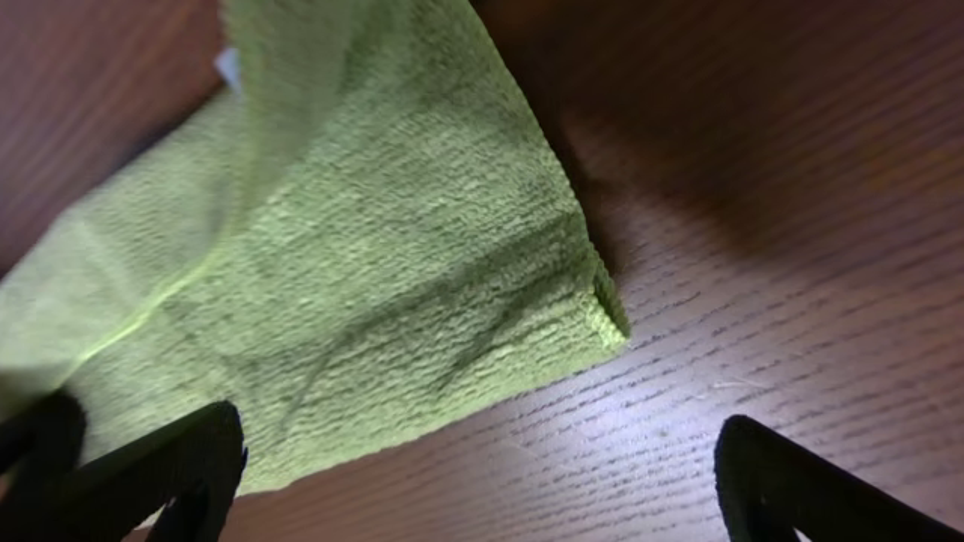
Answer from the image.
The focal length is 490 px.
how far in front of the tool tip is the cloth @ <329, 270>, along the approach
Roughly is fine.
66 mm in the pointing direction.

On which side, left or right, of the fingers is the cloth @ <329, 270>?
It's left for the cloth @ <329, 270>.

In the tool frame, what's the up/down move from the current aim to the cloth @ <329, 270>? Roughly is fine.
Go 7 mm up.

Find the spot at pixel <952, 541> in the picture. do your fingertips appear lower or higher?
In the picture, the fingertips appear higher than the spot at pixel <952, 541>.

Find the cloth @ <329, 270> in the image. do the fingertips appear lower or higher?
In the image, the fingertips appear lower than the cloth @ <329, 270>.

